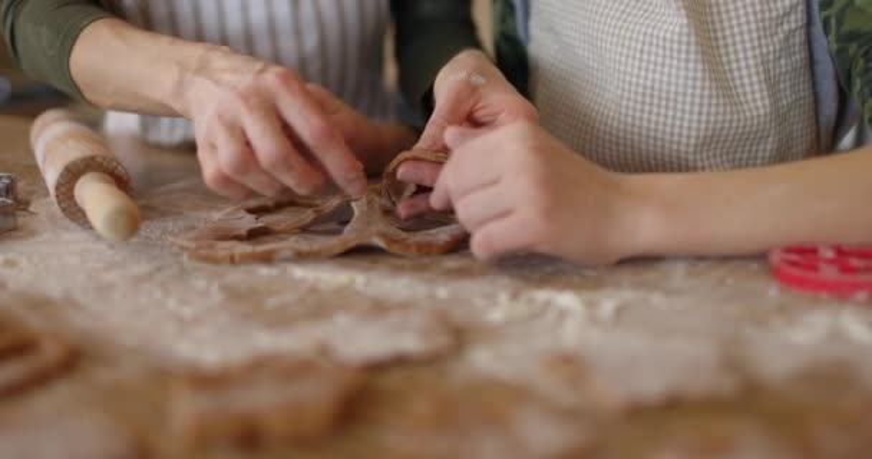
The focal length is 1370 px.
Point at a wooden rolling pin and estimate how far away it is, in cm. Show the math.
Pixel: (83, 175)
Edges: (40, 115), (128, 238)
Size in the image = √((128 − 40)² + (238 − 115)²) = 151 px
Physical size ≈ 11.0 cm
Depth = focal length × physical size ÷ size in the image = 1370 × 11.0 ÷ 151 = 99.8 cm
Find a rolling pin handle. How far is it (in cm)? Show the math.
Pixel: (106, 207)
Edges: (82, 177), (131, 237)
Size in the image = √((131 − 82)² + (237 − 177)²) = 77 px
Physical size ≈ 5.2 cm
Depth = focal length × physical size ÷ size in the image = 1370 × 5.2 ÷ 77 = 92.5 cm
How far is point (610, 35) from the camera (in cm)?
106.8
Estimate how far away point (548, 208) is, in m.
0.849
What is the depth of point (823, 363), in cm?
75.5
